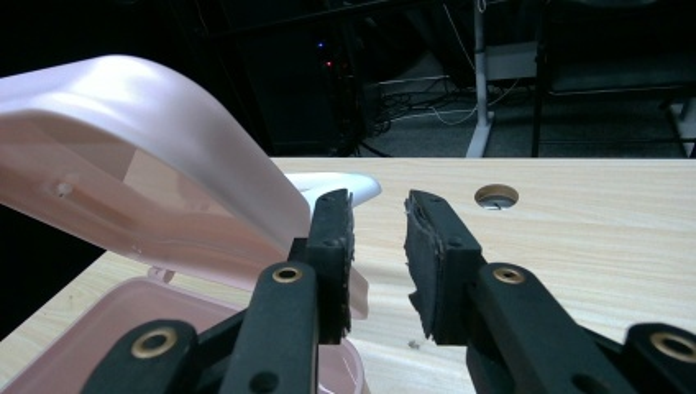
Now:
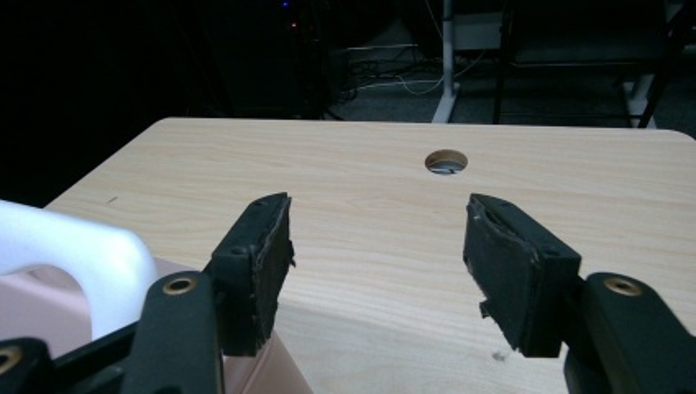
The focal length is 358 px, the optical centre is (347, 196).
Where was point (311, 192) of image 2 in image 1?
[363, 228]
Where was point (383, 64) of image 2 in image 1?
[415, 96]
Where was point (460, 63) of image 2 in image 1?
[493, 91]
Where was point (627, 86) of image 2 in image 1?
[676, 108]
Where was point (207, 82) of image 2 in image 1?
[249, 120]
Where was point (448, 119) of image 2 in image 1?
[484, 148]
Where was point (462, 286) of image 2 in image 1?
hidden
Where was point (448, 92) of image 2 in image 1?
[483, 121]
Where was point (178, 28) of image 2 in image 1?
[223, 72]
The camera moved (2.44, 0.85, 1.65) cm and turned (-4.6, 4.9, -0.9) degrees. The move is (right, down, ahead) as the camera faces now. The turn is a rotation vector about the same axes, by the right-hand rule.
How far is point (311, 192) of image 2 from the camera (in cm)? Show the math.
In image 1: (363, 228)
Lens distortion: small
With the camera's turn undone = (363, 228) rotated by (4.6, -4.9, 0.9) degrees = (332, 199)
Shift in x = 332 - 311 = 21 px
Pixels from centre = 332 - 347 = -15 px
Depth = (focal length × move right - pixels from centre × move ahead) / shift = (358 × 2.44 - (-15) × 1.65) / 21 = (873.52 - (-24.75)) / 21 = 898.27 / 21 = 42.8 cm
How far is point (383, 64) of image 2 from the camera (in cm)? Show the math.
In image 1: (415, 96)
Lens distortion: small
With the camera's turn undone = (415, 96) rotated by (4.6, -4.9, 0.9) degrees = (387, 67)
Shift in x = 387 - 383 = 4 px, too small to triangulate
Estimated depth ≈ 217.2 cm
